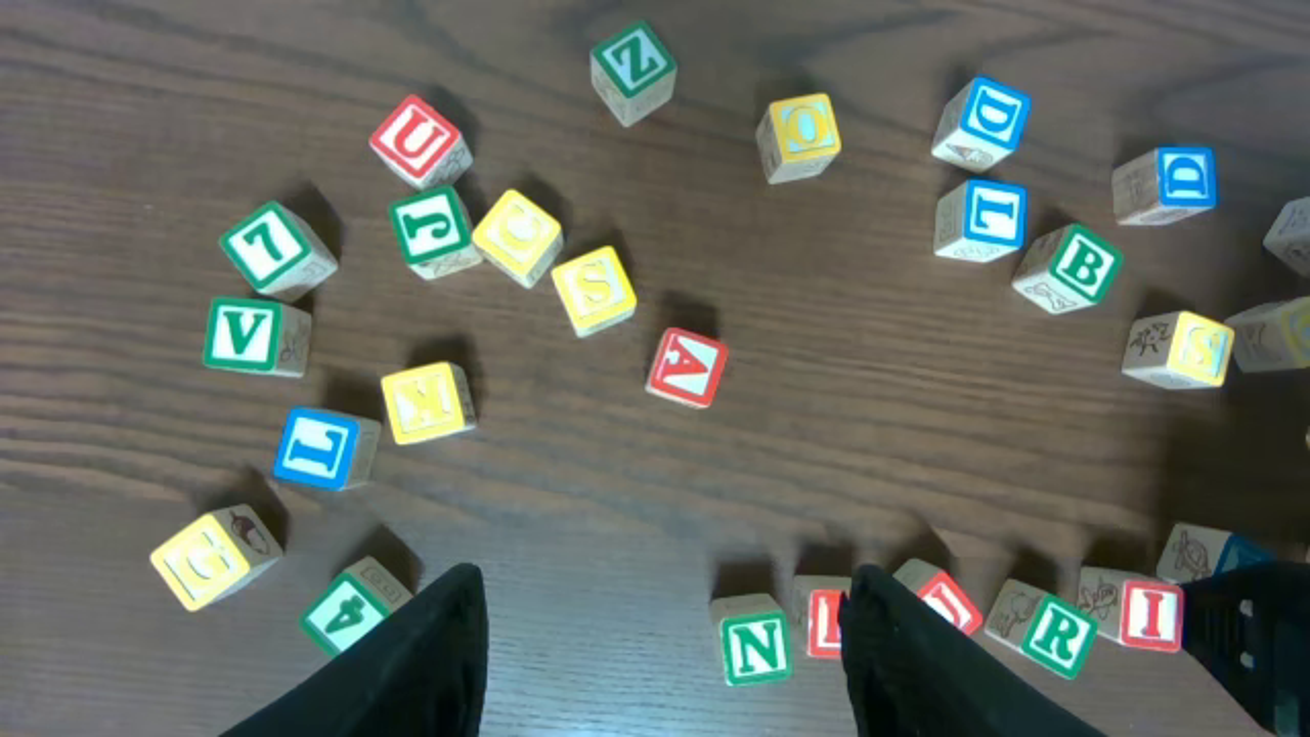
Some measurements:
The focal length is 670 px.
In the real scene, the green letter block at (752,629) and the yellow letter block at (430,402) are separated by 0.170 metres, point to point.
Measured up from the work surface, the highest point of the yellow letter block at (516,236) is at 0.030 metres.
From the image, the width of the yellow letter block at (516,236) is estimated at 0.034 metres.
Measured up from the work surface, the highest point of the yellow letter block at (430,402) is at 0.031 metres.
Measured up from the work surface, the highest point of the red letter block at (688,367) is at 0.030 metres.
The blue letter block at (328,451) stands 0.031 metres high.
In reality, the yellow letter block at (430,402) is 0.035 metres wide.
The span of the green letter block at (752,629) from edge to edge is 0.030 metres.
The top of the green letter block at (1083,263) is 0.030 metres above the work surface.
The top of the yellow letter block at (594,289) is 0.030 metres above the work surface.
